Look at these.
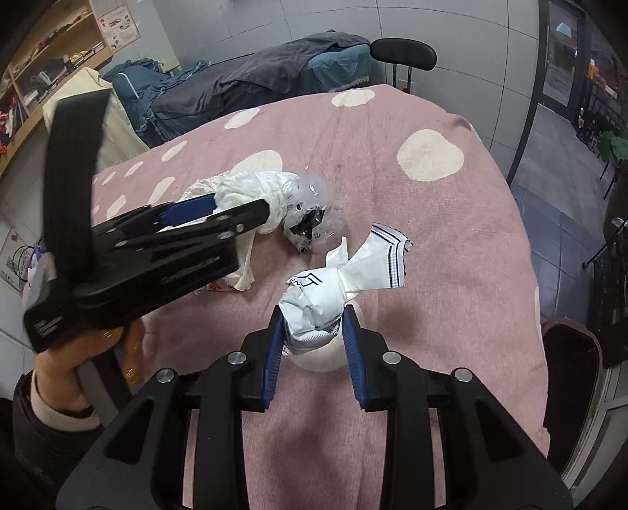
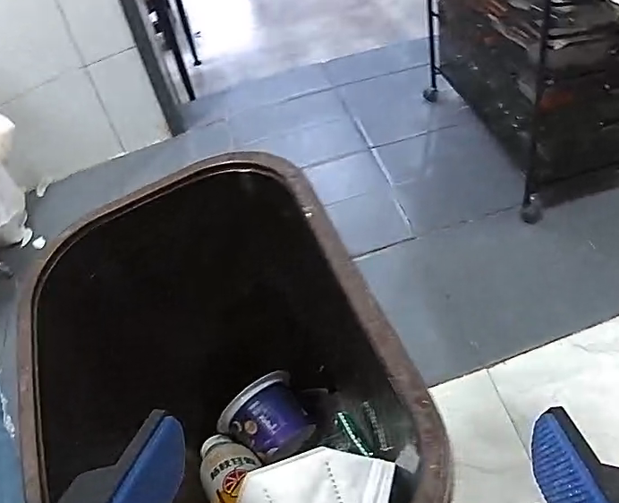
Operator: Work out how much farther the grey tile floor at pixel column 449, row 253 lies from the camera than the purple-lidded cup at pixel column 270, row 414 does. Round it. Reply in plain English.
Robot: About 0.47 m further away.
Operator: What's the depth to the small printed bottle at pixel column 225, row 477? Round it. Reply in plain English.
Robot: Somewhere near 0.45 m.
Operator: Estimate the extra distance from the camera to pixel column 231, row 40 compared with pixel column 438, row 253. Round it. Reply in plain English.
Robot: 1.14 m behind.
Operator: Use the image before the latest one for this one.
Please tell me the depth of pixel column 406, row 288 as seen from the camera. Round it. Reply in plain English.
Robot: 0.17 m from the camera.
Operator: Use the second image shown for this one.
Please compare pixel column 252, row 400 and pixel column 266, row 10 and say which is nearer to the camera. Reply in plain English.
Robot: Going with pixel column 252, row 400.
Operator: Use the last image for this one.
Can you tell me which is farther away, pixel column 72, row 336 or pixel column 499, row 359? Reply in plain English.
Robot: Pixel column 499, row 359 is the more distant one.
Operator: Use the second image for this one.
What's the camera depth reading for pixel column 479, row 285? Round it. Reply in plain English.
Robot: Depth: 0.91 m.
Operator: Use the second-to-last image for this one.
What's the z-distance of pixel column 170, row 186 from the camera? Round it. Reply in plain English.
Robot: About 0.33 m from the camera.
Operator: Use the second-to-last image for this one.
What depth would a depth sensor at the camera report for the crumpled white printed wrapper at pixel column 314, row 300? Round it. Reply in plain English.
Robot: 0.12 m, roughly.
